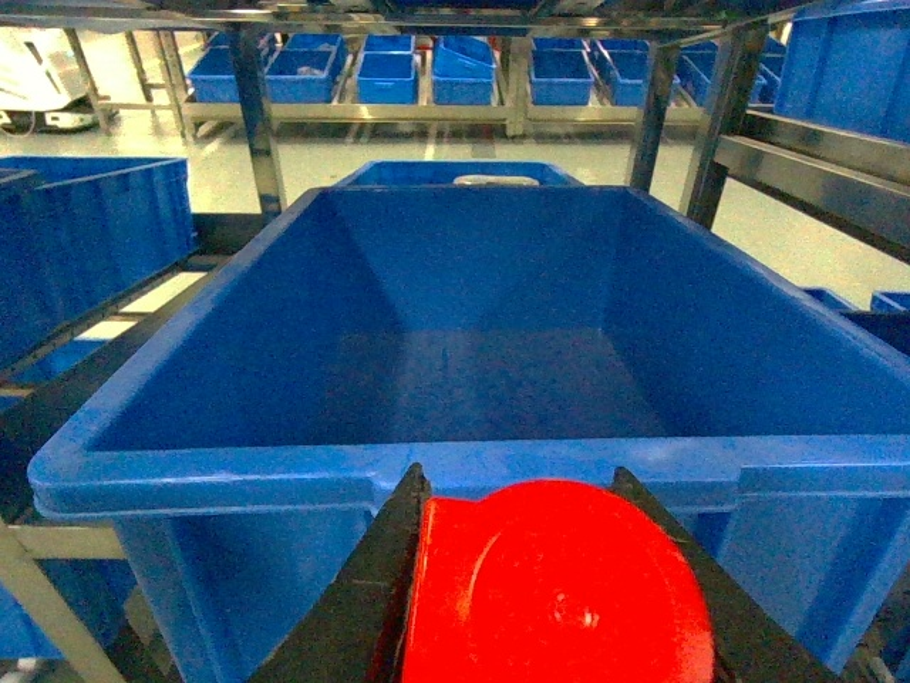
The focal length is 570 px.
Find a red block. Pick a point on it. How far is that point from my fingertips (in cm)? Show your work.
Where the fingertips would meet: pixel (517, 484), depth ≈ 10.1 cm
Red block: pixel (556, 584), depth ≈ 6.1 cm
Forward = object depth - fingertip depth = 6.1 - 10.1 = -4.0 cm
Right of the fingertips ≈ 0.1 cm
Down from the fingertips ≈ 0.2 cm
Distance = √(forward² + right² + down²) = √((-4.0)² + 0.1² + 0.2²) = 4.0 cm
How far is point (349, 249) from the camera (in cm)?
61.8
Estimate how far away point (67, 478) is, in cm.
17.7
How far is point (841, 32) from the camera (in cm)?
78.3
